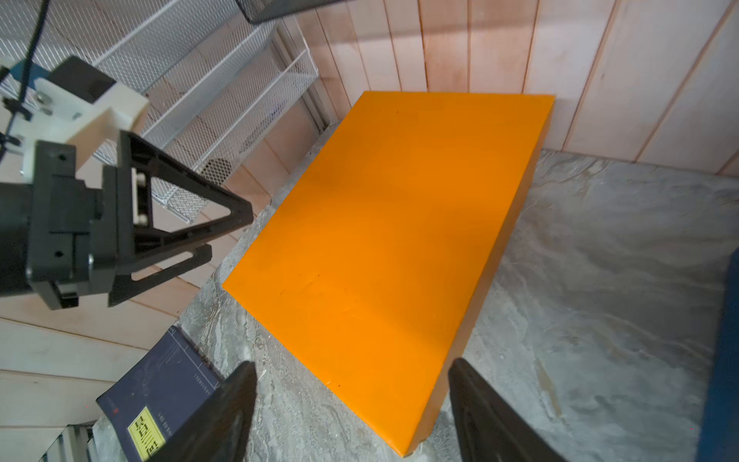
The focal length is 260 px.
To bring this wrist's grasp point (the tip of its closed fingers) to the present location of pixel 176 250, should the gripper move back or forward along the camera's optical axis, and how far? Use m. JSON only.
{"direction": "forward", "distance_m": 0.048}

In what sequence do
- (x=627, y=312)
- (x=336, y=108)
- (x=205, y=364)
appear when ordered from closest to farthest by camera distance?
(x=627, y=312) → (x=205, y=364) → (x=336, y=108)

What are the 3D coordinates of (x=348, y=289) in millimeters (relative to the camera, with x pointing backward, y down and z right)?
(-243, 54, -6)

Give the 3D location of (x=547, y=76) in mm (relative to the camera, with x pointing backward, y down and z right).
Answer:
(-338, -185, 252)

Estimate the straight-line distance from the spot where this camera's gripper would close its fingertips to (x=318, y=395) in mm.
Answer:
270

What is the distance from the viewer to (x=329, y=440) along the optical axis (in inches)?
11.48

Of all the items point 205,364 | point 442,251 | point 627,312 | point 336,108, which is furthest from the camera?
point 336,108

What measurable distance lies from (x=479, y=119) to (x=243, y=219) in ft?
0.87

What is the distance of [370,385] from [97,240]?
184 mm

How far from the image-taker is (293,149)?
1.922ft

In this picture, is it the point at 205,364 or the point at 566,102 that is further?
the point at 205,364

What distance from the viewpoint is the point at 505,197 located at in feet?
0.76

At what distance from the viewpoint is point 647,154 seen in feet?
1.09

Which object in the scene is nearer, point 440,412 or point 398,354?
point 398,354

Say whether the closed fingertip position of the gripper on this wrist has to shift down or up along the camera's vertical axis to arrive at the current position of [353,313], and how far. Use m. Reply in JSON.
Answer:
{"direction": "down", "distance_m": 0.020}

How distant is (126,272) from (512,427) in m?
0.17

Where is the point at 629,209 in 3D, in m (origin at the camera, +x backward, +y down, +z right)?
(-0.298, -0.020, 0.318)

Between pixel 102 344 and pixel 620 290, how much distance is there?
74.6 centimetres

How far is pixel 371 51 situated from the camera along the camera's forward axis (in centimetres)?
46.4

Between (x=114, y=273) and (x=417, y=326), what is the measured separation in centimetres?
19.1

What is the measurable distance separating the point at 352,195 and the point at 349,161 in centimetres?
5.7

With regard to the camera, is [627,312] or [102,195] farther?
[627,312]

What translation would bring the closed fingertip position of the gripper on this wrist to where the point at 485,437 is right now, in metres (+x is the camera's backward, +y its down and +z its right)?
(0.018, 0.008, 0.038)

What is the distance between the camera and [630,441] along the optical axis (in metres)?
0.21

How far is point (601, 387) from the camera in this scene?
23.6cm

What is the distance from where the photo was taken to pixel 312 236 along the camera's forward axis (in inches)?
11.58

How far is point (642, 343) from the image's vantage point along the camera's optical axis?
240 mm
